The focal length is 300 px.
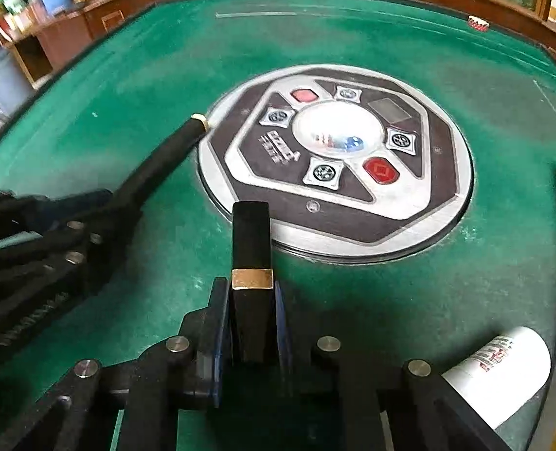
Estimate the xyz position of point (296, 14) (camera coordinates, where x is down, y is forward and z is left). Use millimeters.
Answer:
(-287, 337, -33)

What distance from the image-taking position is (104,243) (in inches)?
4.81

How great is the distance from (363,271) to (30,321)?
0.451 ft

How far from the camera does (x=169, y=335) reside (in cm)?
12.5

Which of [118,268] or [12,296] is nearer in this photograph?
[12,296]

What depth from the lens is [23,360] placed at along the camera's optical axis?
11.2 centimetres

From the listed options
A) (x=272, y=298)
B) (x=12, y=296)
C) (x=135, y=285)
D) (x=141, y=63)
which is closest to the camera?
(x=12, y=296)

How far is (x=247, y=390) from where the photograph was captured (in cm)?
11.0

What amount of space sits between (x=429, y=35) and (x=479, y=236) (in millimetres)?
308

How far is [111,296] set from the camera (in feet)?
0.45

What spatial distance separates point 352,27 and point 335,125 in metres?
0.21

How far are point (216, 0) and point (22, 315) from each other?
0.56 metres

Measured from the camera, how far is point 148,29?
1.207ft

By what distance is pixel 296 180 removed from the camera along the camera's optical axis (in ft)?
0.56

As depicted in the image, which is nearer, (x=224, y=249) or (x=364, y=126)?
(x=224, y=249)

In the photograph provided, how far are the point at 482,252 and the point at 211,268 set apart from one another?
14.6cm

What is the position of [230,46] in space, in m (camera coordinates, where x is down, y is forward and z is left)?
(-0.198, 0.286, 0.049)

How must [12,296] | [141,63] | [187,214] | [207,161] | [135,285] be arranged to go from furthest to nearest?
[141,63], [207,161], [187,214], [135,285], [12,296]

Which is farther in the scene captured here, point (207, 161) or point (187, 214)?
point (207, 161)

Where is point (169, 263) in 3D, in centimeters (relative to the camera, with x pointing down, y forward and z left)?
(2.0, 14.6, 5.5)

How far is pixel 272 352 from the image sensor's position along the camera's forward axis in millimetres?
106

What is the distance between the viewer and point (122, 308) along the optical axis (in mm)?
132

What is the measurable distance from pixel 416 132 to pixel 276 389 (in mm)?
181
